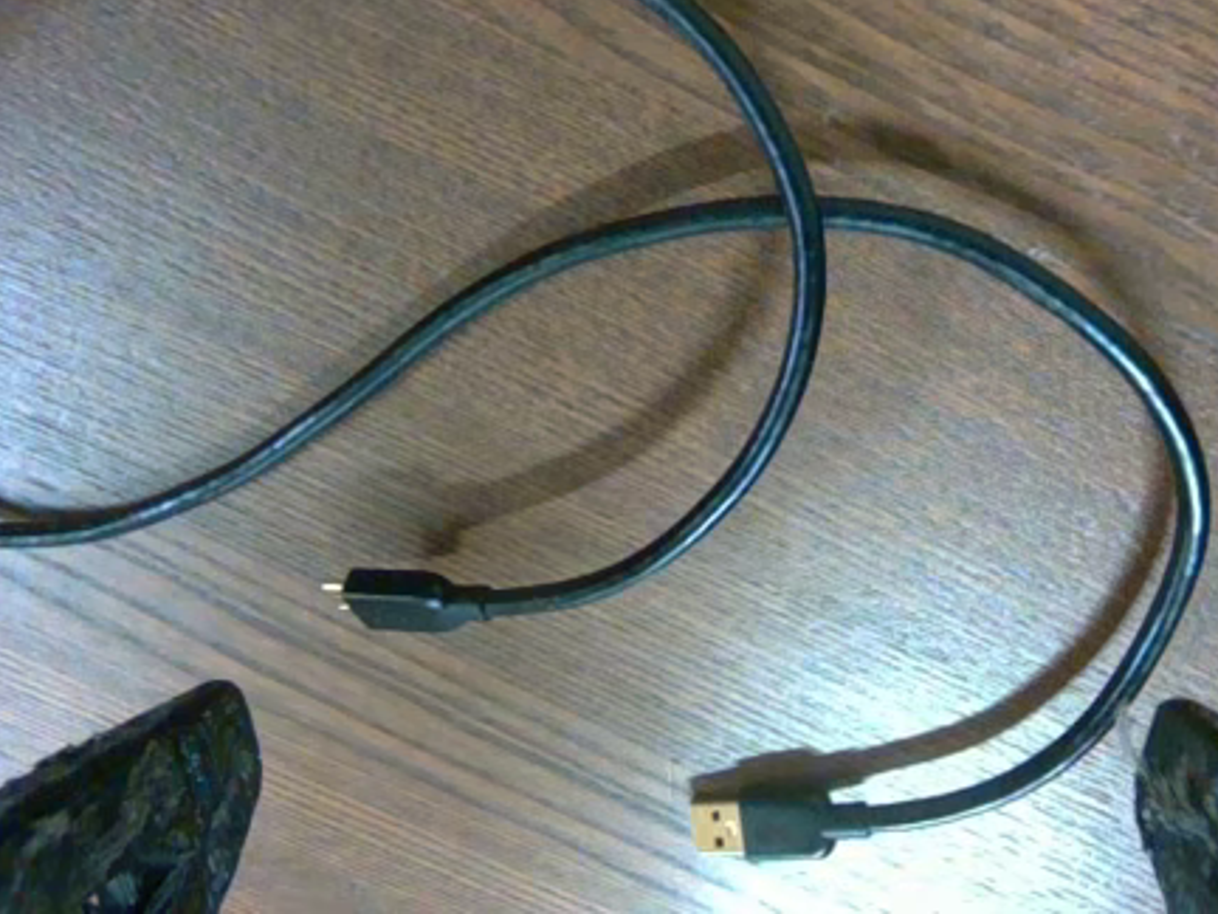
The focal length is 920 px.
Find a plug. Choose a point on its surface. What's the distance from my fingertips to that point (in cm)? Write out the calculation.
Where the fingertips would meet: pixel (703, 741), depth: about 9.5 cm
Plug: pixel (396, 599), depth: about 18.2 cm
Ahead = object depth - fingertip depth = 18.2 - 9.5 = 8.7 cm
Right of the fingertips: about -6.1 cm
Down from the fingertips: about 0.4 cm
Total distance = sqrt(ahead^2 + right^2 + down^2) = sqrt(8.7^2 + (-6.1)^2 + 0.4^2) = 10.6 cm
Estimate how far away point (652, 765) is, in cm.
21.1
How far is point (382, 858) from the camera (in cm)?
22.7
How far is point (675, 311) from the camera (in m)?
0.176
